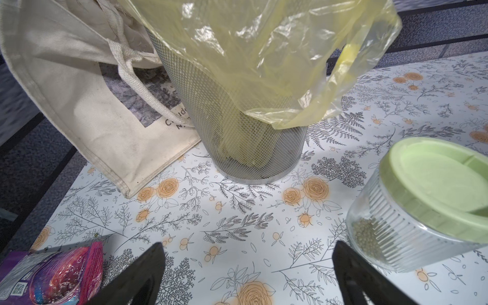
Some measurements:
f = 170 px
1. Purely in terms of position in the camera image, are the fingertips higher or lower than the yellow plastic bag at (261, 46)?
In the camera image, the fingertips appear lower than the yellow plastic bag at (261, 46).
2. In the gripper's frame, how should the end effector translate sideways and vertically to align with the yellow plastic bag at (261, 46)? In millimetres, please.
You'd move 9 mm to the right and 95 mm up.
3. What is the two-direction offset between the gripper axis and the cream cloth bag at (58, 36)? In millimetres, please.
The alignment correction needed for the cream cloth bag at (58, 36) in gripper coordinates is 200 mm to the left and 108 mm up.
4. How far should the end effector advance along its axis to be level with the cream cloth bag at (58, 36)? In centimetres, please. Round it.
I'd say 15 cm.
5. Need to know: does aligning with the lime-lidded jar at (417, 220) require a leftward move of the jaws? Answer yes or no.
No
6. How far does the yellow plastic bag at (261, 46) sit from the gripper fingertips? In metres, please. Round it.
About 0.11 m.
